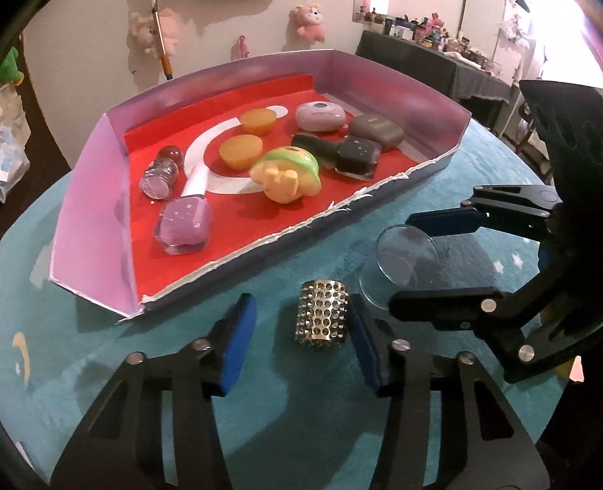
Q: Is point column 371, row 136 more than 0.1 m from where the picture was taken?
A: Yes.
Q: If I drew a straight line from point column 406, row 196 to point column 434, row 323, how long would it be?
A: 0.117 m.
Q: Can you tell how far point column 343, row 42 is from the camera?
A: 1.008 m.
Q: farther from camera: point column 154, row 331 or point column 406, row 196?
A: Point column 406, row 196.
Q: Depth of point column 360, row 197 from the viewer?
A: 0.118 m.
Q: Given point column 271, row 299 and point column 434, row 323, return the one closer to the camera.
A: Point column 434, row 323.
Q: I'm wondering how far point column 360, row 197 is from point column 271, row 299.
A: 0.074 m.
